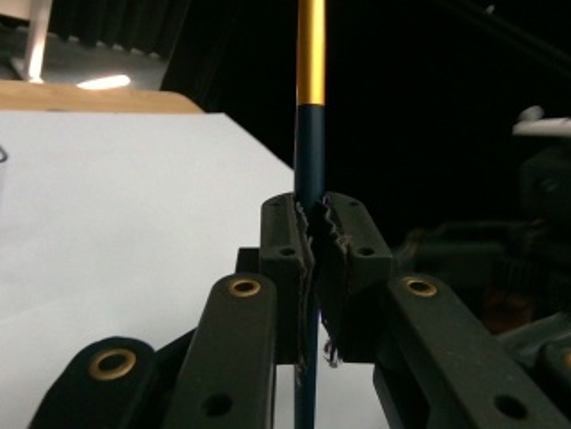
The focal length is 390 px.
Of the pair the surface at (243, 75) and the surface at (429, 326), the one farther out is the surface at (243, 75).
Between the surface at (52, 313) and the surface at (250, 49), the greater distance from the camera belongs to the surface at (250, 49).
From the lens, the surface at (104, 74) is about 1926 mm away.
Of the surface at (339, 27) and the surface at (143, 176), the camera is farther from the surface at (339, 27).
